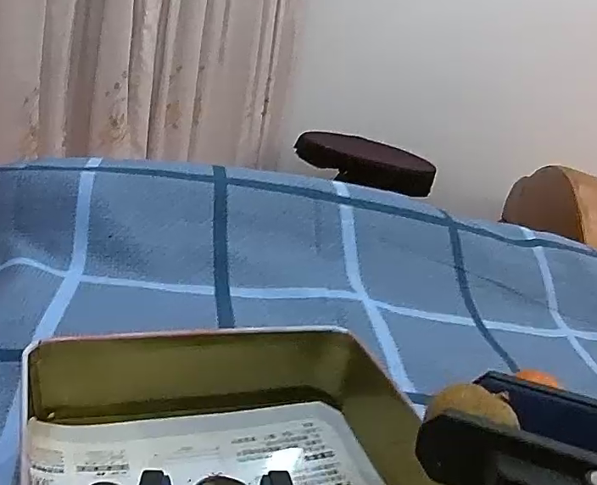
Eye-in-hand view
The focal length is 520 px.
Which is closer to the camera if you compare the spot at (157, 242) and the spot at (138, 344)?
The spot at (138, 344)
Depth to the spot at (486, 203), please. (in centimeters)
Around 258 cm
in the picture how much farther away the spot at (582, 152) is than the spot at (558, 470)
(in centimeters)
Around 226 cm
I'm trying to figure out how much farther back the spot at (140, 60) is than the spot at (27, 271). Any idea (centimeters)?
Around 111 cm
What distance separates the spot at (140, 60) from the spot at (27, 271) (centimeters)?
Around 127 cm
